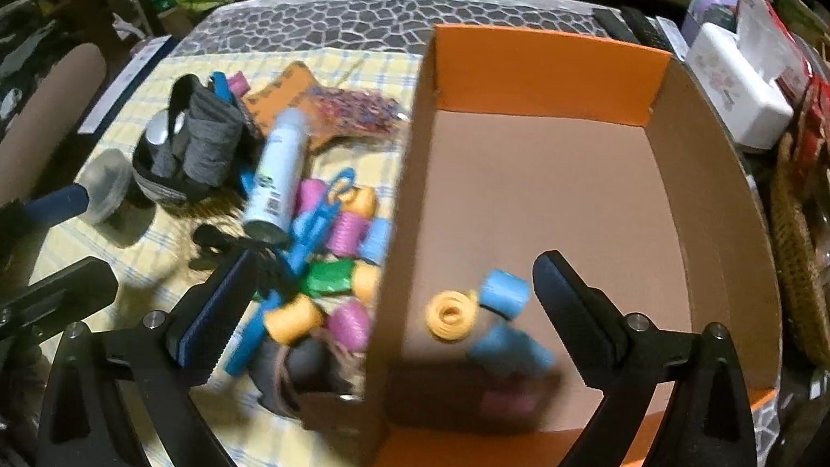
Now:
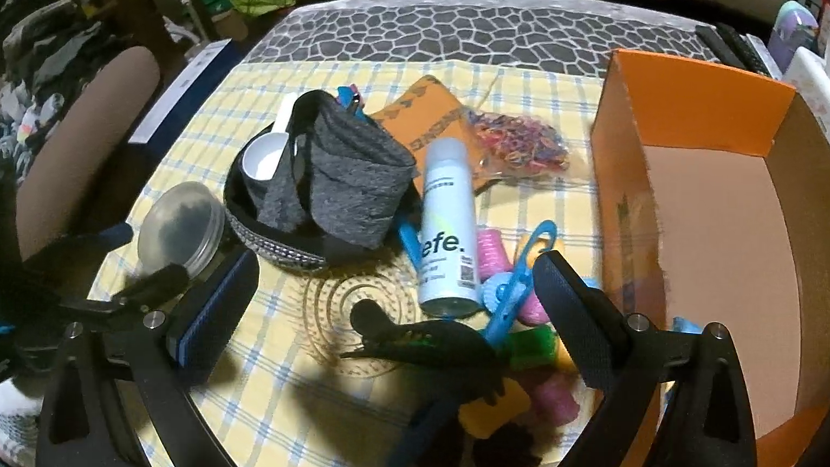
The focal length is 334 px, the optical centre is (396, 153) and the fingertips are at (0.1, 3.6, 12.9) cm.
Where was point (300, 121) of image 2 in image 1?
[179, 97]
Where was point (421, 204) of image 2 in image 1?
[256, 156]
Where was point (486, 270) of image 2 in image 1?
[302, 208]
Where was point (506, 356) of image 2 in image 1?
[304, 277]
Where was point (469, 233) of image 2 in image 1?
[286, 177]
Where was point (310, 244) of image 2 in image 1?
[178, 185]
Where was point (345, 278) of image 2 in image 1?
[208, 217]
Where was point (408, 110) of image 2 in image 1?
[278, 90]
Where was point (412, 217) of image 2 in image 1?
[252, 167]
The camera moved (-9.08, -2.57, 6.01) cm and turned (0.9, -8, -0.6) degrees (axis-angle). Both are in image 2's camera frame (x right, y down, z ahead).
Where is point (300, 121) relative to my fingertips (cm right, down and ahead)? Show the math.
Match in image 1: (179, 97)
Lens distortion: too large to triangulate
Depth ≈ 20.3 cm
Right of the camera ≈ -6.0 cm
Down from the camera ≈ -2.0 cm
Offset = (right, down, depth) - fingertips = (-6.0, -2.0, 20.3) - (0.1, 3.6, 12.9) = (-6.1, -5.6, 7.4) cm
Is that point where the fingertips would close? no
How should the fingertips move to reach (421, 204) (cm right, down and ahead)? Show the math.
Match in image 1: (256, 156)
Lens distortion: too large to triangulate
Depth ≈ 20.5 cm
Right of the camera = (x - centre x) · depth / focal length = (421 - 396) · 20.5 / 334 = 1.5 cm
Down from the camera = (y - centre y) · depth / focal length = (204 - 153) · 20.5 / 334 = 3.1 cm
Offset = (right, down, depth) - fingertips = (1.5, 3.1, 20.5) - (0.1, 3.6, 12.9) = (1.4, -0.5, 7.6) cm
Is that point where the fingertips would close? no
